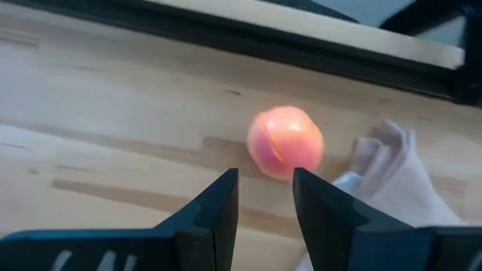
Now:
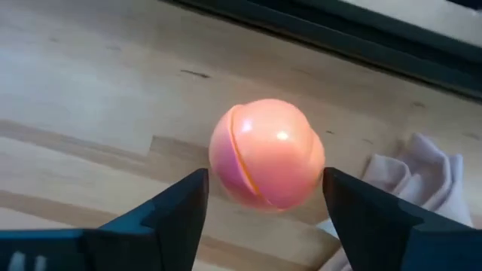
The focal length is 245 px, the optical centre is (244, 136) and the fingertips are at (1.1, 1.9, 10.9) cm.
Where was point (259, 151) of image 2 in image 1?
[284, 142]
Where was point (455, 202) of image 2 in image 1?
[411, 160]
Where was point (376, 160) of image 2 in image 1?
[360, 141]
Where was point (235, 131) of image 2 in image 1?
[267, 130]
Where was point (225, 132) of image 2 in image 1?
[260, 131]
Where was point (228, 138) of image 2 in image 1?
[263, 135]
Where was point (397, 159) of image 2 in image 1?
[374, 139]
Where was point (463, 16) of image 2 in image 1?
[403, 40]
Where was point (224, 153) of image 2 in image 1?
[261, 144]
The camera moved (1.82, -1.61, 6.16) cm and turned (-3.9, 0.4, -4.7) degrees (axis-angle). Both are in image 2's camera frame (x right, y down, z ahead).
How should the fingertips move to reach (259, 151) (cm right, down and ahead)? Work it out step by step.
Same point in image 1: (284, 142)
Lens distortion: small
Without the rotation = (284, 142) rotated by (3.9, -0.4, 4.7) degrees = (282, 129)
Disparity in x = 282 - 259 = 23 px
Pixels from centre = 282 - 244 = 38 px
Depth = (focal length · move right - pixels from centre · move ahead) / disparity = (245 · 1.82 - 38 · 6.16) / 23 = (445.9 - 234.08) / 23 = 211.82 / 23 = 9.2 cm
Right of the camera = (x - centre x) · depth / focal length = (259 - 244) · 9.2 / 245 = 0.6 cm
Down from the camera = (y - centre y) · depth / focal length = (151 - 136) · 9.2 / 245 = 0.6 cm
Offset = (right, down, depth) - fingertips = (0.6, 0.6, 9.2) - (1.1, 1.9, 10.9) = (-0.5, -1.3, -1.7) cm
Between the fingers? no
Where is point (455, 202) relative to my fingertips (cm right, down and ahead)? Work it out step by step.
Same point in image 1: (411, 160)
Lens distortion: small
Without the rotation = (411, 160) rotated by (3.9, -0.4, 4.7) degrees = (406, 157)
Disparity in x = 406 - 455 = -49 px
Pixels from centre = 406 - 244 = 162 px
Depth = (focal length · move right - pixels from centre · move ahead) / disparity = (245 · 1.82 - 162 · 6.16) / (-49) = (445.9 - 997.92) / (-49) = -552.02 / (-49) = 11.3 cm
Right of the camera = (x - centre x) · depth / focal length = (455 - 244) · 11.3 / 245 = 9.7 cm
Down from the camera = (y - centre y) · depth / focal length = (202 - 136) · 11.3 / 245 = 3.0 cm
Offset = (right, down, depth) - fingertips = (9.7, 3.0, 11.3) - (1.1, 1.9, 10.9) = (8.6, 1.1, 0.4) cm
Between the fingers? no
